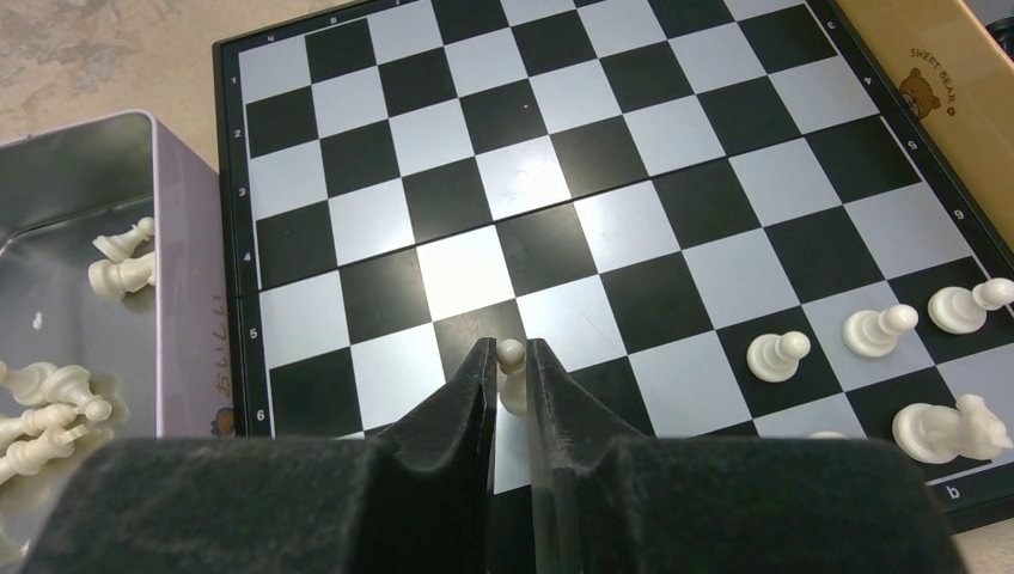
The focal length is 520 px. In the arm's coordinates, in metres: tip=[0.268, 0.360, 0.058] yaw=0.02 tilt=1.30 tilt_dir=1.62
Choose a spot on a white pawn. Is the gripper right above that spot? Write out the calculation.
White pawn: pixel (959, 305)
Spot straight below the gripper: (522, 376)
Offset right in the picture ≈ 0.142 m
Offset up in the picture ≈ 0.016 m
Picture right, in the arm's axes = (cos(yaw), sin(yaw)) = (cos(0.02), sin(0.02)) = (1.000, 0.020)
Picture up, in the arm's axes = (-sin(yaw), cos(yaw)) = (-0.020, 1.000)
Move = offset right · picture right + offset up · picture up = 0.142 · (1.000, 0.020) + 0.016 · (-0.020, 1.000) = (0.142, 0.019) m
Goal = tip + move = (0.268, 0.360) + (0.142, 0.019) = (0.410, 0.379) m
Distance to move = √(0.142² + 0.019²) = 0.143 m
Lined up (within 0.02 m)? 0.143 ≥ 0.02, so no
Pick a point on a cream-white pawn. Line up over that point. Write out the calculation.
Cream-white pawn: pixel (871, 331)
Spot straight below the gripper: (522, 376)
Offset right in the picture ≈ 0.113 m
Offset up in the picture ≈ 0.009 m
Picture right, in the arm's axes = (cos(yaw), sin(yaw)) = (cos(0.02), sin(0.02)) = (1.000, 0.020)
Picture up, in the arm's axes = (-sin(yaw), cos(yaw)) = (-0.020, 1.000)
Move = offset right · picture right + offset up · picture up = 0.113 · (1.000, 0.020) + 0.009 · (-0.020, 1.000) = (0.113, 0.011) m
Goal = tip + move = (0.268, 0.360) + (0.113, 0.011) = (0.381, 0.371) m
Distance to move = √(0.113² + 0.011²) = 0.114 m
Lined up before the move (within 0.02 m)? 0.114 ≥ 0.02, so no
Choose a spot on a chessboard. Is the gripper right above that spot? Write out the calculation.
Chessboard: pixel (635, 179)
Spot straight below the gripper: (522, 376)
Offset right in the picture ≈ 0.045 m
Offset up in the picture ≈ 0.075 m
Picture right, in the arm's axes = (cos(yaw), sin(yaw)) = (cos(0.02), sin(0.02)) = (1.000, 0.020)
Picture up, in the arm's axes = (-sin(yaw), cos(yaw)) = (-0.020, 1.000)
Move = offset right · picture right + offset up · picture up = 0.045 · (1.000, 0.020) + 0.075 · (-0.020, 1.000) = (0.043, 0.076) m
Goal = tip + move = (0.268, 0.360) + (0.043, 0.076) = (0.311, 0.436) m
Distance to move = √(0.043² + 0.076²) = 0.087 m
Lined up (within 0.02 m)? 0.087 ≥ 0.02, so no
